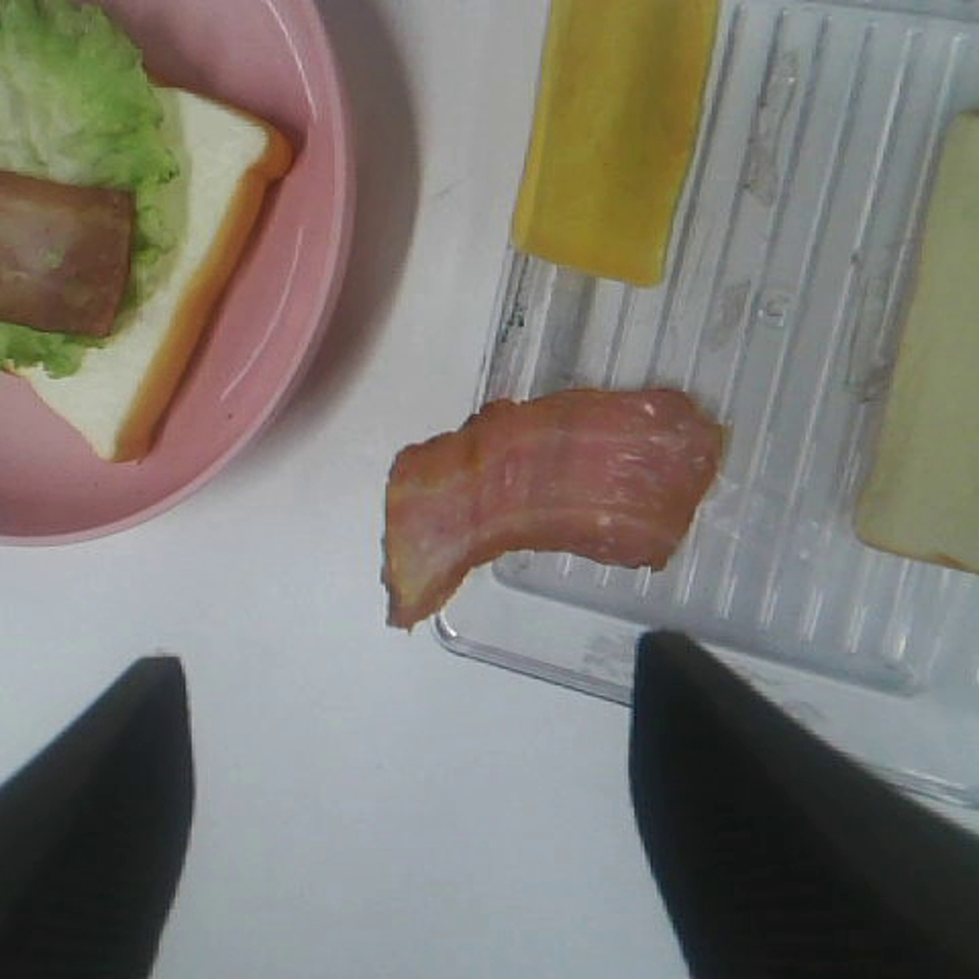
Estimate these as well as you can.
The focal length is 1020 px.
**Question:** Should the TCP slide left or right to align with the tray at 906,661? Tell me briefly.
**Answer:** Right!

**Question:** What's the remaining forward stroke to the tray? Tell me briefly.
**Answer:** 130 mm ahead.

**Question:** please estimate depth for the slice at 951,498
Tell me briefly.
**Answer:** 225 mm.

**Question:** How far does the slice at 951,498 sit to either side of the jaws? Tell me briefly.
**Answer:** About 124 mm to the right.

